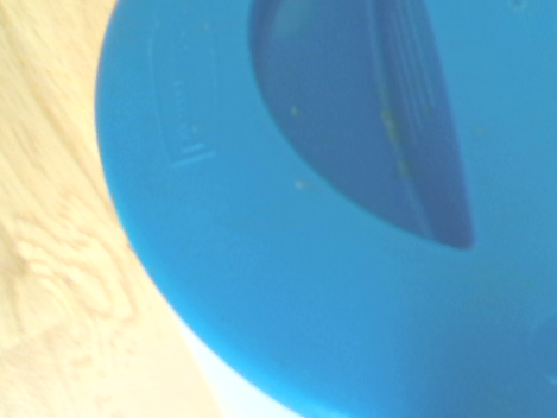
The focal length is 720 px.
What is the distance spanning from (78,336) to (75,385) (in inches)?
1.00

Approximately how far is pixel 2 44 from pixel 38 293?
0.398ft

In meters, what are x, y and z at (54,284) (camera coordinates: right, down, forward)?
(-0.108, 0.037, 0.356)

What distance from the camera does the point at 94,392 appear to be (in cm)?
36.5

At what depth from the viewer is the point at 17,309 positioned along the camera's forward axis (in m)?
0.360

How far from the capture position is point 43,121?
1.172ft

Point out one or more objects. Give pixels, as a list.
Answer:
- blue lid (407,234)

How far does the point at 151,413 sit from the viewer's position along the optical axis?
366 millimetres

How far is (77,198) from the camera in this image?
0.353m

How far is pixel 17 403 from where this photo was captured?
14.48 inches

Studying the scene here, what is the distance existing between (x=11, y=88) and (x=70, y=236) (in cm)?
7.7

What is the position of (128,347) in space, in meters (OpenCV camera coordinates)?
(-0.073, 0.068, 0.359)

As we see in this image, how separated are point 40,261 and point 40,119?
6.9cm

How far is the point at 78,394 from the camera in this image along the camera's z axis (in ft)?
1.198

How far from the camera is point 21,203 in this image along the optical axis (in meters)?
0.357
